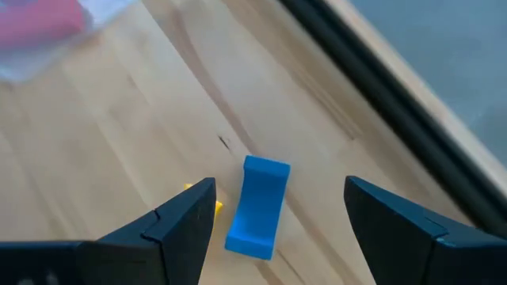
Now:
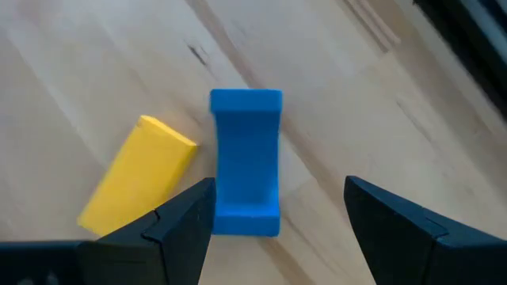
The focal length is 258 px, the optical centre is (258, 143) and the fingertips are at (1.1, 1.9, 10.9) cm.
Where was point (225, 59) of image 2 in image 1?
[242, 146]
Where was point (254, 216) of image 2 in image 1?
[255, 242]
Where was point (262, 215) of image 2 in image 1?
[261, 243]
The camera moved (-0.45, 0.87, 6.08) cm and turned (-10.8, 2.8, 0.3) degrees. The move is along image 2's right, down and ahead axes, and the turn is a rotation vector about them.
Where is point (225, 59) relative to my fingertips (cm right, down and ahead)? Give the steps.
In image 1: (242, 146)
Lens distortion: small
Without the rotation = (242, 146) rotated by (10.8, -2.8, -0.3) degrees = (229, 97)
Parallax in y = 97 - 59 = 38 px
Pixels from centre = 97 - 143 = -46 px
Depth = (focal length * move down - pixels from centre * move ahead) / parallax = (258 * 0.87 - (-46) * 6.08) / 38 = (224.46 - (-279.68)) / 38 = 504.14 / 38 = 13.3 cm
Right of the camera = (x - centre x) * depth / focal length = (225 - 258) * 13.3 / 258 = -1.7 cm
Down from the camera = (y - centre y) * depth / focal length = (59 - 143) * 13.3 / 258 = -4.3 cm
From the fingertips = (right, down, depth) - fingertips = (-1.7, -4.3, 13.3) - (1.1, 1.9, 10.9) = (-2.8, -6.2, 2.4) cm
Would the fingertips close on that exact spot? no
